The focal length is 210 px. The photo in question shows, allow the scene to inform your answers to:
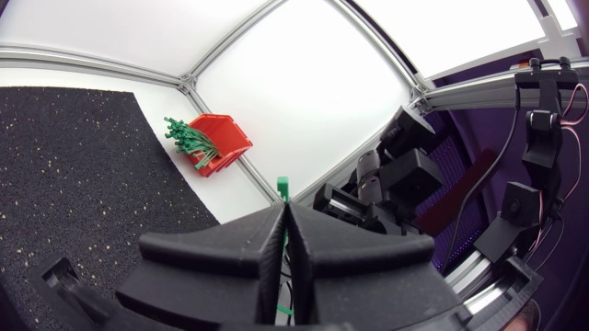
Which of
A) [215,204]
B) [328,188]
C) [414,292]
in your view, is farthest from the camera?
[215,204]

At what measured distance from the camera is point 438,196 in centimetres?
230.1

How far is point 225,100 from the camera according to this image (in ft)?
2.760

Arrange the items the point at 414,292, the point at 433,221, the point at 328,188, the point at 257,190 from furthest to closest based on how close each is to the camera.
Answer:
the point at 433,221 → the point at 257,190 → the point at 328,188 → the point at 414,292

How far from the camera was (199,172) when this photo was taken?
570 mm

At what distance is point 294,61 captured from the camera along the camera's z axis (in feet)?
2.567

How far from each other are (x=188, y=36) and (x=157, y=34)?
0.458 feet

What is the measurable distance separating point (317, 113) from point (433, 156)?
2.381 m

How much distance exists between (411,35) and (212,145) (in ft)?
2.533

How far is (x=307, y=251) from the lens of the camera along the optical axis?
0.040 meters

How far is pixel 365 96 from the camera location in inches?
30.13

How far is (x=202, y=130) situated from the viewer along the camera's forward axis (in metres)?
0.613

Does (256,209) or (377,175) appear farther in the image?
(256,209)

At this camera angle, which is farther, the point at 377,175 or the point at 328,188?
the point at 377,175

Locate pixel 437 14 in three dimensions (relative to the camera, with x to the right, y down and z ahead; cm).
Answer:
(42.7, -38.2, 37.4)

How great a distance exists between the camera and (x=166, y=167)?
442mm

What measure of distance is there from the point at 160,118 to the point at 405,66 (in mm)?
915

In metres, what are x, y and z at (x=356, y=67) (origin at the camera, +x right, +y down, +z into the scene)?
(0.283, -0.329, 0.754)

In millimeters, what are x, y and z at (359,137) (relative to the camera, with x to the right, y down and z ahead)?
(292, -49, 791)

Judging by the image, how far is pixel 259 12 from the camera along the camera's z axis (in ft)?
2.432

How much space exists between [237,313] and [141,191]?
16.25 inches

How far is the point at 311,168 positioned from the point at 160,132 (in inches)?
22.45

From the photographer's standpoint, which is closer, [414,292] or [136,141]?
[414,292]
